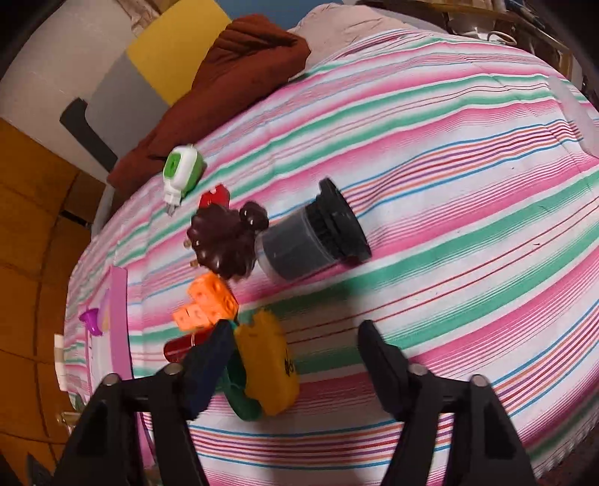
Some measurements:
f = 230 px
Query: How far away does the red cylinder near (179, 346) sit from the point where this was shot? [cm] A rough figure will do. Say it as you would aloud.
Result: Seventeen centimetres
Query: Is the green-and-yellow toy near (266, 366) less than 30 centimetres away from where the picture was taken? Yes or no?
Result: Yes
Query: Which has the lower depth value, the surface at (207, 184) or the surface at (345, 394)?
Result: The surface at (345, 394)
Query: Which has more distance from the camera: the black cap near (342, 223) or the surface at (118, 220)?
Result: The surface at (118, 220)
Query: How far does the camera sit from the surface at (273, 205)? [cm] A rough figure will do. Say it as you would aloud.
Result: Twenty-one centimetres
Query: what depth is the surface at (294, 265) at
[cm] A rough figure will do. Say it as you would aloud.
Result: Fifteen centimetres
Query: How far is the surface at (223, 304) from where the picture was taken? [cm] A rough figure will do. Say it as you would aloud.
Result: Seventeen centimetres
